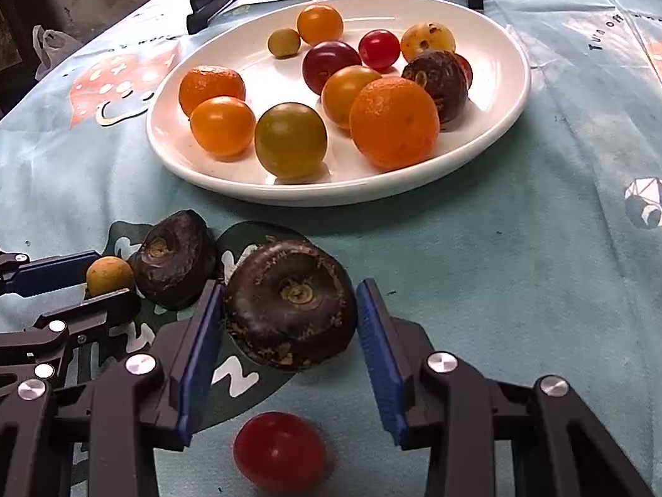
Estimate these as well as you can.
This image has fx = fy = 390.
The dark wrinkled fruit at 289,297 is roughly 4.1cm across.
The white oval plate at 505,70 sits 21.1cm from the camera.
The z-distance from the camera to the yellow fruit at 108,274 is 17.6cm.
